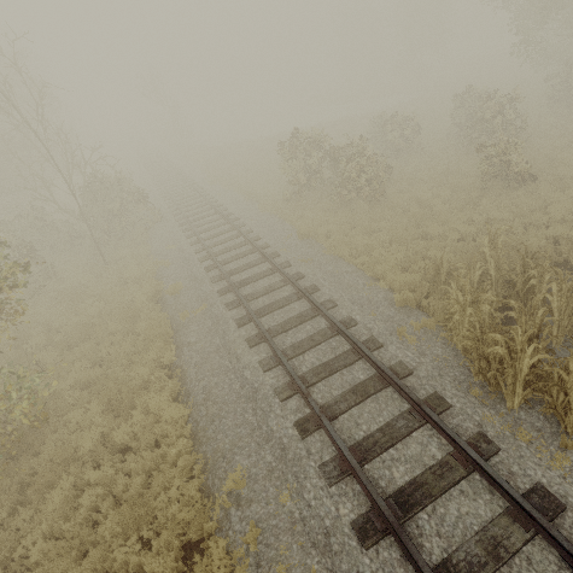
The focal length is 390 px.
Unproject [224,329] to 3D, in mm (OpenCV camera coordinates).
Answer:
(-1606, 1130, 10716)

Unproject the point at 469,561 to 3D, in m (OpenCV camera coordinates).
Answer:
(2.27, 3.37, 4.78)

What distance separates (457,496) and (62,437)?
8478 millimetres

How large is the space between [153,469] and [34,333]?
28.4 feet

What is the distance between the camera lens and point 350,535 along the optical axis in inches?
217

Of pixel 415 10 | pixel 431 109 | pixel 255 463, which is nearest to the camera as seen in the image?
pixel 255 463

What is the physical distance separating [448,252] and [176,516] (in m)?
9.59

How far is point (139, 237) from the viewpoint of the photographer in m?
19.7

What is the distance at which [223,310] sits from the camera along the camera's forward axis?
11504 mm

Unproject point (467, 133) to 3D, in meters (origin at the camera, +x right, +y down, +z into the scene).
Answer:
(9.65, -8.19, 19.21)

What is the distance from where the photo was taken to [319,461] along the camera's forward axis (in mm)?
6585

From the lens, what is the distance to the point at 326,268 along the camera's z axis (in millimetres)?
12354

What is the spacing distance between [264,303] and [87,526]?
6.02 metres

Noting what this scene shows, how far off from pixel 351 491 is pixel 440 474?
4.48ft

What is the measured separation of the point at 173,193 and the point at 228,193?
175 inches

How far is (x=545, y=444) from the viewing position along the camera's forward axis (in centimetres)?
580

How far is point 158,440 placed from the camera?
28.7ft

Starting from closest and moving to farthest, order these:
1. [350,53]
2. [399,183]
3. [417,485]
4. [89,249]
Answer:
[417,485], [399,183], [89,249], [350,53]

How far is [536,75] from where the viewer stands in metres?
35.0

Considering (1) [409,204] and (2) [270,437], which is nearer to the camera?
(2) [270,437]

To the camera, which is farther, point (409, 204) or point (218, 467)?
point (409, 204)

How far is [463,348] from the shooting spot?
7.72m

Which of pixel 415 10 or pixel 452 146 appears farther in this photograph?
pixel 415 10
